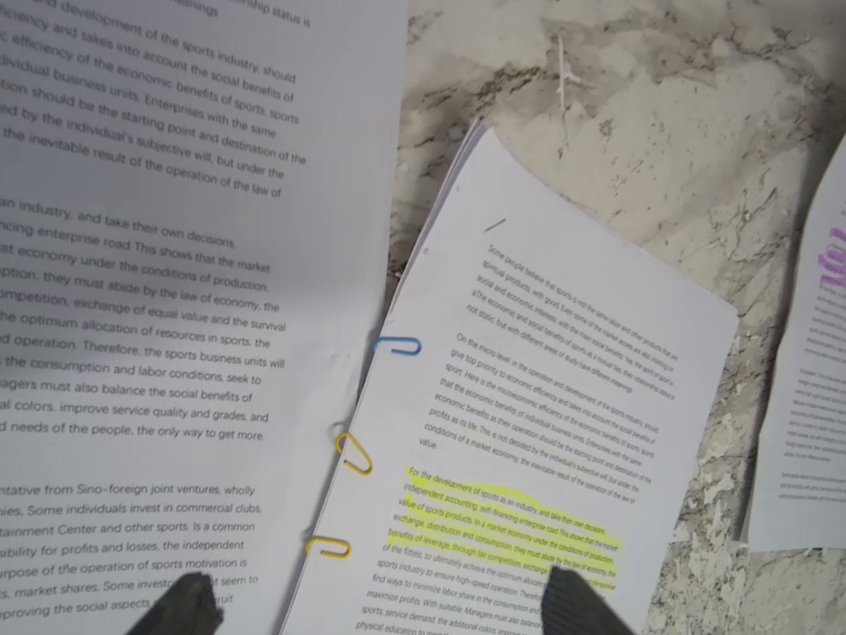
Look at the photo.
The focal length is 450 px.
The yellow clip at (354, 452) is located 87 millimetres from the end effector's fingertips.
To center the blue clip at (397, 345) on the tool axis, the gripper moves 12 millimetres to the right and 2 millimetres up.
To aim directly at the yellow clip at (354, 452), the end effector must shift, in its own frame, down.
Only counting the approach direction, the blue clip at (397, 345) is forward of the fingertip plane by 101 millimetres.
